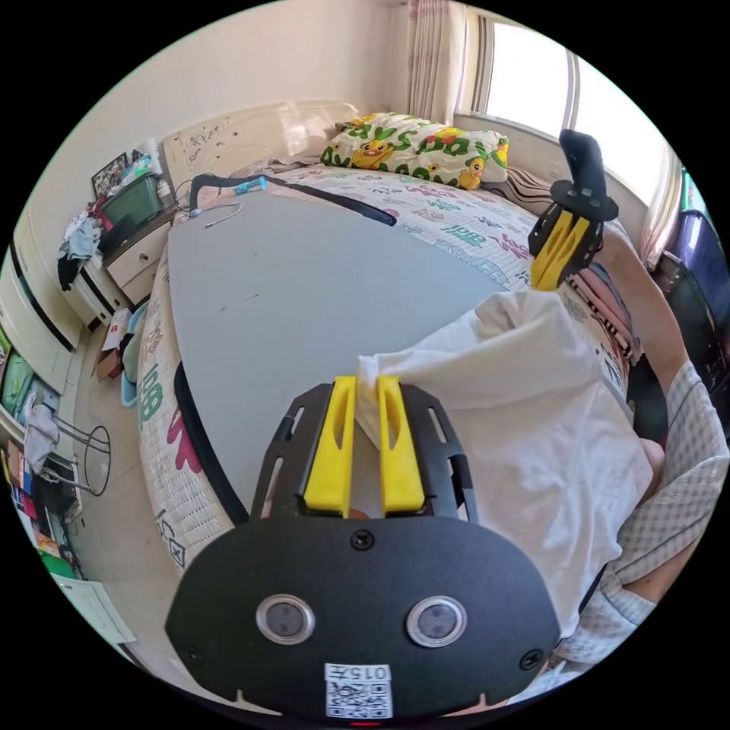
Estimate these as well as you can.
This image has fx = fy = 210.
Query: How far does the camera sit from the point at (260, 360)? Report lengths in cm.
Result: 25.7cm
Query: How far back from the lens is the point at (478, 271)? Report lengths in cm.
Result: 38.6cm
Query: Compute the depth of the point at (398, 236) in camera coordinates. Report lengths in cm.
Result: 44.2cm
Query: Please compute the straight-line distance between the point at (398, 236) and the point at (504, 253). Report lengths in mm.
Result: 306mm
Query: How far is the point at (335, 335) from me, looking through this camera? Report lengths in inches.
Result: 10.9in
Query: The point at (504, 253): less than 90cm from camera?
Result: Yes
